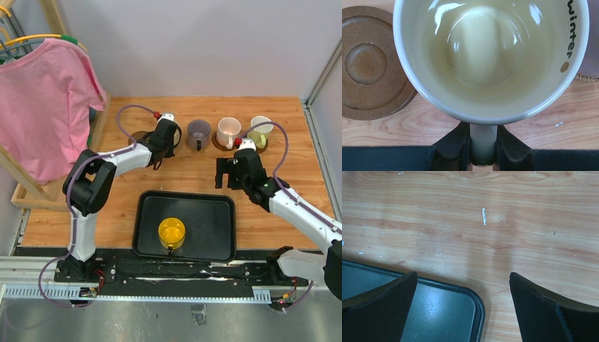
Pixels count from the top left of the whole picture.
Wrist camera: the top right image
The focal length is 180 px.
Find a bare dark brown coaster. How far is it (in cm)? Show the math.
Position in the image: (368, 69)
Endpoints: (375, 7), (375, 119)
Size in pixels = 119 - 7 = 112 px
True size: about 10.7 cm
Distance = focal length * true size / size in pixels = 180 * 10.7 / 112 = 17.2 cm
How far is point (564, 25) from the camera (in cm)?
9.5
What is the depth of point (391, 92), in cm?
17.5
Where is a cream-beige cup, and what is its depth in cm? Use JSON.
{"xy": [491, 49], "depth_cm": 12.9}
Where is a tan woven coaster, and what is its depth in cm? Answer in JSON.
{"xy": [586, 77], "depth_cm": 18.5}
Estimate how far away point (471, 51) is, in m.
0.129
